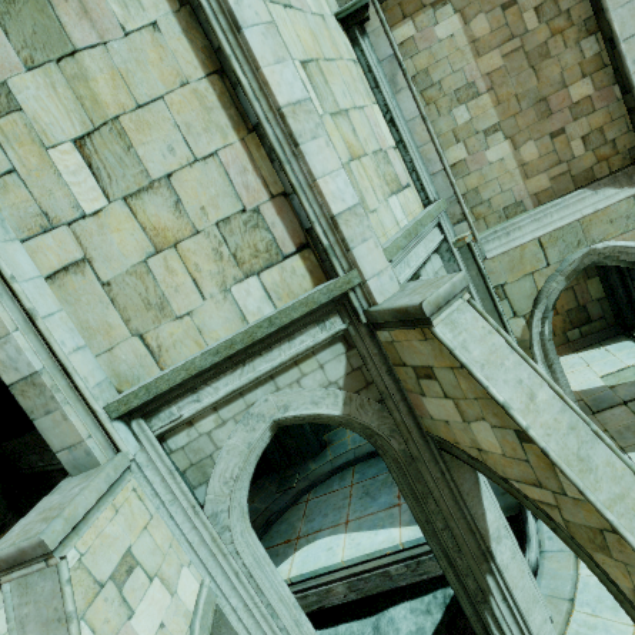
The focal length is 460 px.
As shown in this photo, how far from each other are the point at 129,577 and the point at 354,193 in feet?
16.9

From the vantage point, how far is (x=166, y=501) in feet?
19.5

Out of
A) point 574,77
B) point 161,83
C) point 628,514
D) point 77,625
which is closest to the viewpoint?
point 77,625

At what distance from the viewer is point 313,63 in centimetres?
683

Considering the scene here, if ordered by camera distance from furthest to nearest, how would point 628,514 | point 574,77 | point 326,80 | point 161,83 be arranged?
point 574,77 → point 326,80 → point 161,83 → point 628,514

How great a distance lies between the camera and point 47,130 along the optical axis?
5330 mm

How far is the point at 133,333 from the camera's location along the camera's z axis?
5801mm

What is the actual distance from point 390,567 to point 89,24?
11905 mm

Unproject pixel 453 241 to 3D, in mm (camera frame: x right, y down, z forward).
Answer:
(2677, -1493, 8844)

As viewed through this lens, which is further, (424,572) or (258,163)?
(424,572)

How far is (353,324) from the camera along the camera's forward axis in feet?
20.4

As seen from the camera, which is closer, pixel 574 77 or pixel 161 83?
pixel 161 83

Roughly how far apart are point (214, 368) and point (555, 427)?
4.10 m

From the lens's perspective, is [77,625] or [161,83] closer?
[77,625]

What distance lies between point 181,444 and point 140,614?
1.85m

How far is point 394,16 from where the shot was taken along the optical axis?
8471 mm

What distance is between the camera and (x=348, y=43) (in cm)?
803

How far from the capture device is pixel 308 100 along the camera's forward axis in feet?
18.6

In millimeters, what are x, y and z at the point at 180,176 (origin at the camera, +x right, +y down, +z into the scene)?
(-1685, -1755, 5668)

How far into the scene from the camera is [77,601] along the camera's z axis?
4.43 metres

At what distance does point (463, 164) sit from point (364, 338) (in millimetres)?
4982

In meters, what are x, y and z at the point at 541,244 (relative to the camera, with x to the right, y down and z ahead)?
(4.42, -1.44, 8.81)

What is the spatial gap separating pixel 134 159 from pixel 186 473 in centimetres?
403
